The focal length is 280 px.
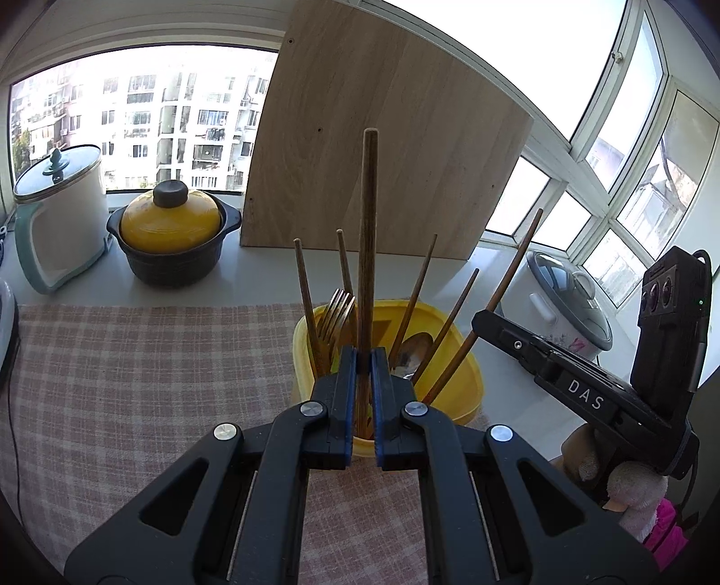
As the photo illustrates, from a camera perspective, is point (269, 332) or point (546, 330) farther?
point (546, 330)

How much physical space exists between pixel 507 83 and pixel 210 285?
756 millimetres

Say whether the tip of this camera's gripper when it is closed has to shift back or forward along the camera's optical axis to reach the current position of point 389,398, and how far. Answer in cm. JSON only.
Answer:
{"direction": "back", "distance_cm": 4.5}

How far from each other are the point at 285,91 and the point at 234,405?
1.292 ft

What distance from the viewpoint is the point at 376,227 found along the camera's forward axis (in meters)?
0.516

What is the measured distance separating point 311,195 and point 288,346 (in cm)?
23.8

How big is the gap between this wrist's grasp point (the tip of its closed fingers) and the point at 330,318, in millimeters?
72

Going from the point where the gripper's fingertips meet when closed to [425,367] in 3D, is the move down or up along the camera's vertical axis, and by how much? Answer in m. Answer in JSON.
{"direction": "down", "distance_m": 0.041}

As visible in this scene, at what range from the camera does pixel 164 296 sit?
30.2cm

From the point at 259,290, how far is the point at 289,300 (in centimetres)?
4.6

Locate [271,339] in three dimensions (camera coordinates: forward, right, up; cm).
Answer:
(32.7, -11.1, -6.7)

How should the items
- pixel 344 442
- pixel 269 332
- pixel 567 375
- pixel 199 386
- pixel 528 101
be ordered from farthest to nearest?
pixel 528 101
pixel 269 332
pixel 199 386
pixel 567 375
pixel 344 442

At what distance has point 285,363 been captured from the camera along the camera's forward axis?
31.0cm

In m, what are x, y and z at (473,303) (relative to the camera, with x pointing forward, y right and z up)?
(0.554, 0.240, -0.041)

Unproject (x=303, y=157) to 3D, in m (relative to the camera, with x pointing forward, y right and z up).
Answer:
(0.376, -0.085, 0.189)

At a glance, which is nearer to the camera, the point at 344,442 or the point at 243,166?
the point at 344,442

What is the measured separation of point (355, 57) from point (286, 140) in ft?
0.529

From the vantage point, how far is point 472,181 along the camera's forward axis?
530 millimetres

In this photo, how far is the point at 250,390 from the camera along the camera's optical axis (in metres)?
0.269

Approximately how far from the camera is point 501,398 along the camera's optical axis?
0.382m

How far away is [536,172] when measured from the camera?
0.747m

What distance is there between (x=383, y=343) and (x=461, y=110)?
432 mm

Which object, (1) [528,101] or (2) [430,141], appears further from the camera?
(1) [528,101]

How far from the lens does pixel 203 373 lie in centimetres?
25.8

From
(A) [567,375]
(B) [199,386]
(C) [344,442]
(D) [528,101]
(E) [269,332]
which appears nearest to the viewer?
(C) [344,442]

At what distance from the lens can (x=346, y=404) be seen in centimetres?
8.1

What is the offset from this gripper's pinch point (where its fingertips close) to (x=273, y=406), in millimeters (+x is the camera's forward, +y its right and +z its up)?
(136, -92, -96)
